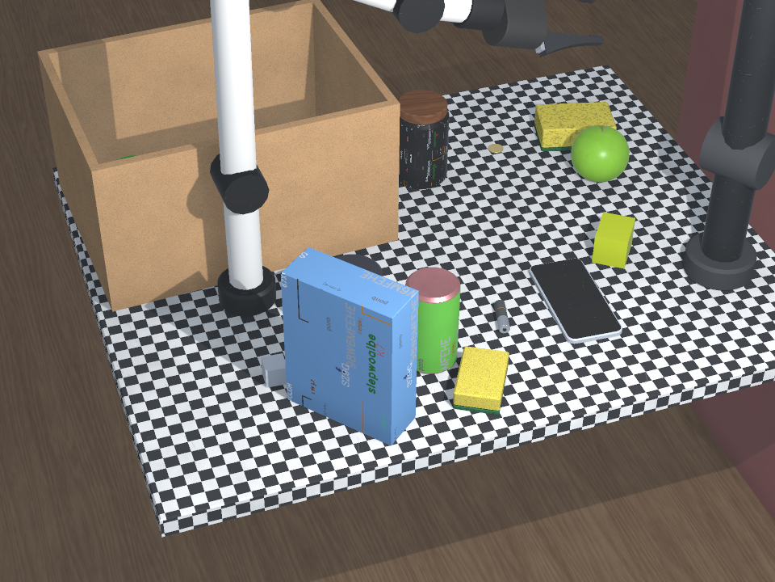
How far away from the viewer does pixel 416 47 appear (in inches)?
144.86

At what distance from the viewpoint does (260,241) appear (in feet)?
6.06

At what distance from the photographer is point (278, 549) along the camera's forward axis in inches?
95.74

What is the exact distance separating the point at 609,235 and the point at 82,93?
743 millimetres

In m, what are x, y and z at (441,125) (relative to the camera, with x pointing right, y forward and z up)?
(0.076, 2.039, 0.230)

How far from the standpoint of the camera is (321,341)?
1671 millimetres

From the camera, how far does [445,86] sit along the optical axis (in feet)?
11.61

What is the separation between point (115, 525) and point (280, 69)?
0.85 meters

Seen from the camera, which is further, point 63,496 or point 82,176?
point 63,496

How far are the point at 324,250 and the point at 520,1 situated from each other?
1.450ft

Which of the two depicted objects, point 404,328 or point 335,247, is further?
point 335,247

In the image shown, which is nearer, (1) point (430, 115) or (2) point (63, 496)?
(1) point (430, 115)

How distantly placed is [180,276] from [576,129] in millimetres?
641

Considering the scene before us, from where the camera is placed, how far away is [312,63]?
213.2 centimetres

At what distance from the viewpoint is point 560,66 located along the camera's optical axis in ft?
11.85

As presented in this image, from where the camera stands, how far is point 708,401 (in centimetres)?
262.7

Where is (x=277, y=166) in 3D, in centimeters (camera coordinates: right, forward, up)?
(-13.9, 185.5, 15.7)

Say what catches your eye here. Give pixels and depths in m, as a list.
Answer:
- block [274,370]: 1.770 m
- sponge [568,123]: 2.166 m
